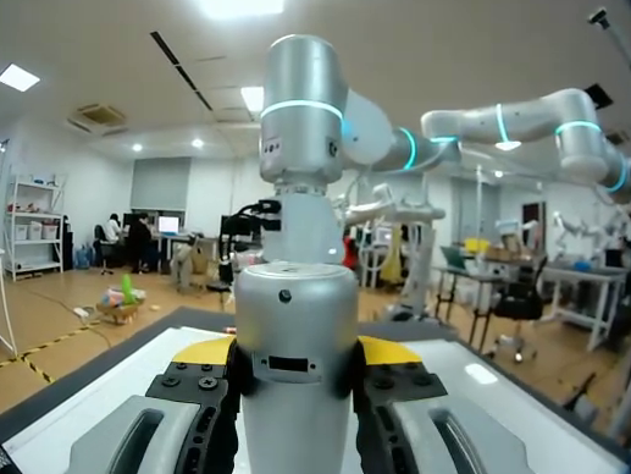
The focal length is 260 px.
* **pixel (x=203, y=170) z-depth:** 182 inches
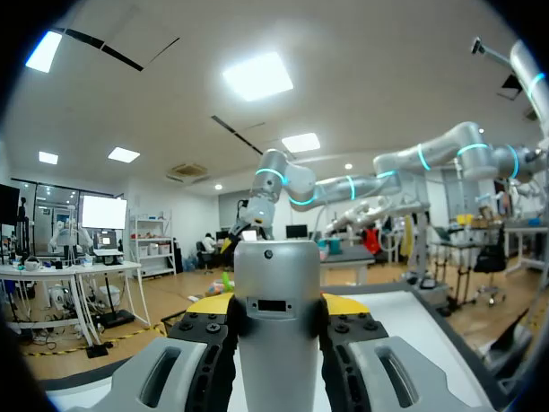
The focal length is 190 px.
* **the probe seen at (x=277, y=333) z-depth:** 3 inches
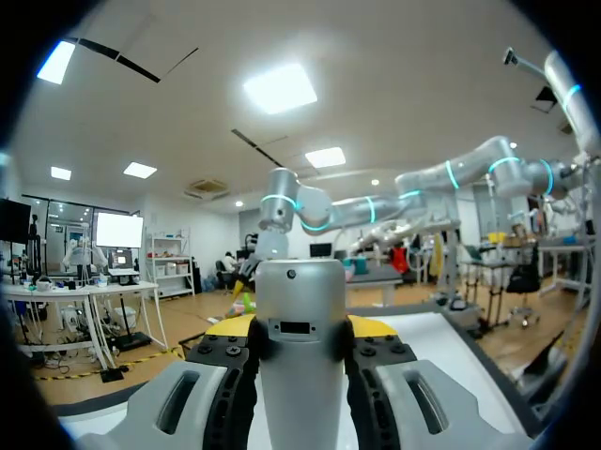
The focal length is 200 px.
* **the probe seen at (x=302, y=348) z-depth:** 3 inches
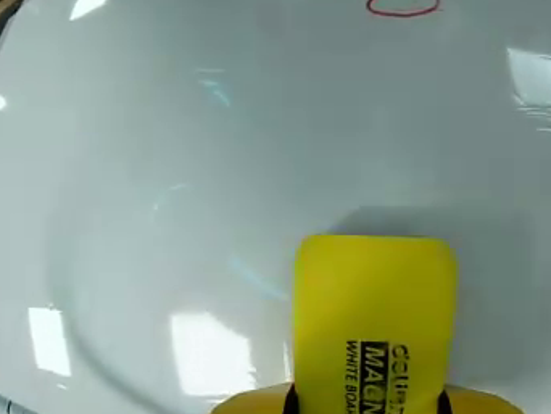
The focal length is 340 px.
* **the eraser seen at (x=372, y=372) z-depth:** 3 inches
